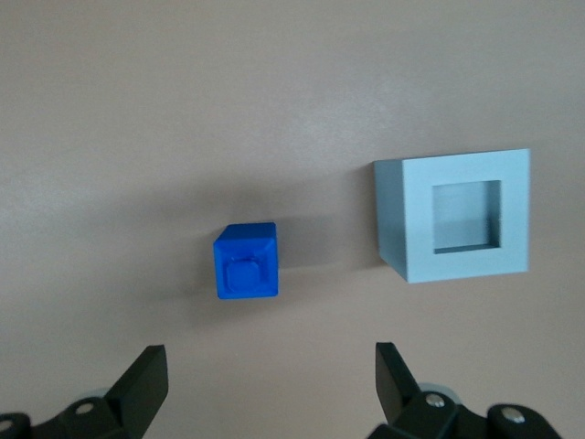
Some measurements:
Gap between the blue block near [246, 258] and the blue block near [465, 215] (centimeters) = 9.0
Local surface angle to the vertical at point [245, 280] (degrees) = 80
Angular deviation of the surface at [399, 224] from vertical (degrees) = 2
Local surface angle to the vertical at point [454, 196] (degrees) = 87
